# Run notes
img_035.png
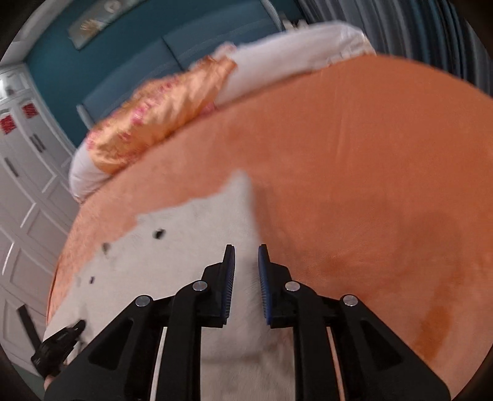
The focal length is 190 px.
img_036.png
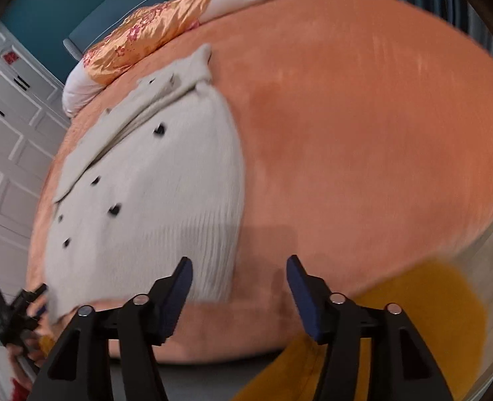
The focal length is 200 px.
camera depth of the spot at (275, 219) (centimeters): 15.5
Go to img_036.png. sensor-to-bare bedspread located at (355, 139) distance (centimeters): 15.9
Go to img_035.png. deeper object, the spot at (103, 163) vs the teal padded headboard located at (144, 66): teal padded headboard located at (144, 66)
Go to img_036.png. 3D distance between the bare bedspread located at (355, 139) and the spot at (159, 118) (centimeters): 25.3
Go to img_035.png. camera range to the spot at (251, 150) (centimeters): 31.6
